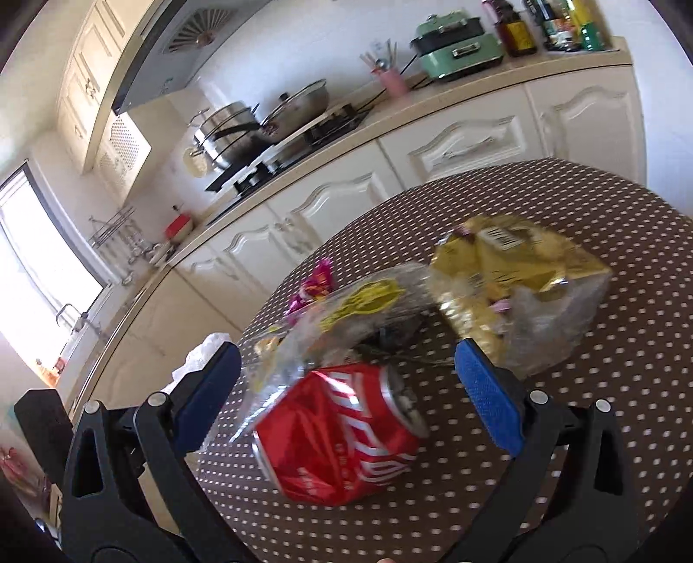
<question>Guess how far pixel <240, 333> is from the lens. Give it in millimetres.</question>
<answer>Around 1493 millimetres.</answer>
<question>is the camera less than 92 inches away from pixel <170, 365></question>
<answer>yes</answer>
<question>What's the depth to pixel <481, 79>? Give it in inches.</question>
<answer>Estimated at 17.3 inches.</answer>
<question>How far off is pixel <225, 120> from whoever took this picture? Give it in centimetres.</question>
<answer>Estimated at 89.6 centimetres.</answer>
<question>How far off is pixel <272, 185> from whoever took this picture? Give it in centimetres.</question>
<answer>Close to 76.2 centimetres.</answer>
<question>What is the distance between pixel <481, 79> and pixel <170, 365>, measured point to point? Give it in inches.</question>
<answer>Roughly 63.9 inches.</answer>
